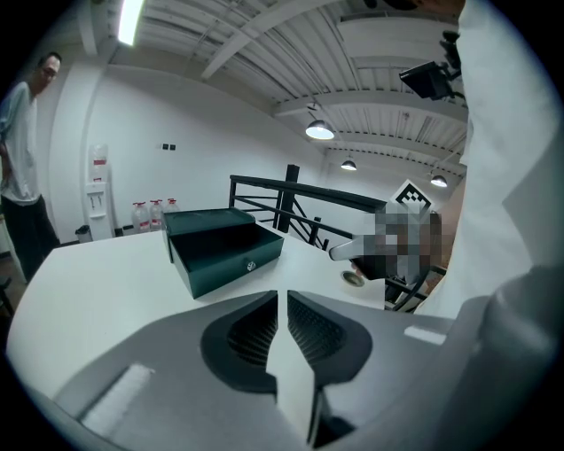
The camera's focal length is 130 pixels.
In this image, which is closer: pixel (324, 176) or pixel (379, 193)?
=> pixel (379, 193)
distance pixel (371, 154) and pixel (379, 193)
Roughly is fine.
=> 1.5 m
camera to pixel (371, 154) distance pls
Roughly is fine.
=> 4.2 m
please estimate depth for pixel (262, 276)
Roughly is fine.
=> 0.3 m
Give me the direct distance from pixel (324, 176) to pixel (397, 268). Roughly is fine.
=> 5.8 m
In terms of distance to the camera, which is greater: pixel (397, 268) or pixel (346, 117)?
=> pixel (346, 117)
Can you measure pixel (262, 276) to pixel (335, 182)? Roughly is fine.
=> 5.6 m
